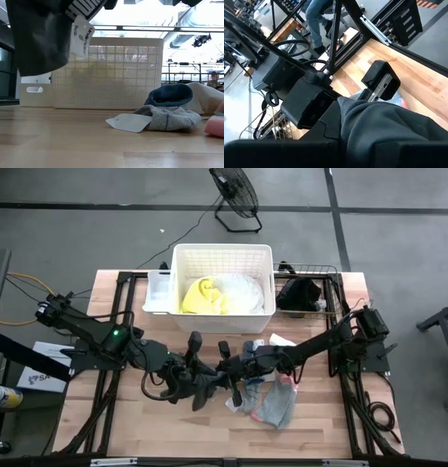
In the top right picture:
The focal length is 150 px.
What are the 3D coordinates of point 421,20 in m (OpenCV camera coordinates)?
(0.953, -0.701, 1.718)

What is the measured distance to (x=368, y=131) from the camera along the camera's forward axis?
0.216 feet

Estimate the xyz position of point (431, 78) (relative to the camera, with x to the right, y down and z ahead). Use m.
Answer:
(0.268, -0.015, 0.438)

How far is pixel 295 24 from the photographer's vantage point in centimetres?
157.0

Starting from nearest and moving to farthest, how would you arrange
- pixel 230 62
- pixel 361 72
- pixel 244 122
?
1. pixel 361 72
2. pixel 244 122
3. pixel 230 62

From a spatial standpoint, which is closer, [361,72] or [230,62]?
[361,72]

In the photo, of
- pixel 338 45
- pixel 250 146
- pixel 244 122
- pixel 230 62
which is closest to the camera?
pixel 250 146

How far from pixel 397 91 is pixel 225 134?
3.463m

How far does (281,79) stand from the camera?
219 mm

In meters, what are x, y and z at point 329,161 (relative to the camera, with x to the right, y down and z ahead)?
(-0.002, 0.019, 0.036)

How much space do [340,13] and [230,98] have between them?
4.169m

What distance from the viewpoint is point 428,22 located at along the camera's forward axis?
1655mm

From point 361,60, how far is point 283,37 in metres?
1.190

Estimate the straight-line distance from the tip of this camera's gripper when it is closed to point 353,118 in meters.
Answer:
0.031

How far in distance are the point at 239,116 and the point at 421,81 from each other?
10.821ft

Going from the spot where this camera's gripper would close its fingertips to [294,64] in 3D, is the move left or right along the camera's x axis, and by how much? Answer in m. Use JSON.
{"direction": "left", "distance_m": 0.068}

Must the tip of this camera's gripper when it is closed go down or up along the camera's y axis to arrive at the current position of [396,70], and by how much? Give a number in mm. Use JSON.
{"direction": "up", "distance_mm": 66}

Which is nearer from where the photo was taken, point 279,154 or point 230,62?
point 279,154

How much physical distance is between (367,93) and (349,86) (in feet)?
1.281

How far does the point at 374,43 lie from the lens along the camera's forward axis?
25.33 inches

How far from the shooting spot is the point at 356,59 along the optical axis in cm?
65.9

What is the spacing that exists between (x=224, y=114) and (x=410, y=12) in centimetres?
408.7

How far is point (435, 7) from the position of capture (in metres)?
1.704

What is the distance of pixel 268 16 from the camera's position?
1565mm

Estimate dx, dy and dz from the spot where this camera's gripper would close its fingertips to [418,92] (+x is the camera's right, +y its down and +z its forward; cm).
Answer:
(22.9, 0.3, 32.8)

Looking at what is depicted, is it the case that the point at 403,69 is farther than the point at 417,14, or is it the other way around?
the point at 417,14

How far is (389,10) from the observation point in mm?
674
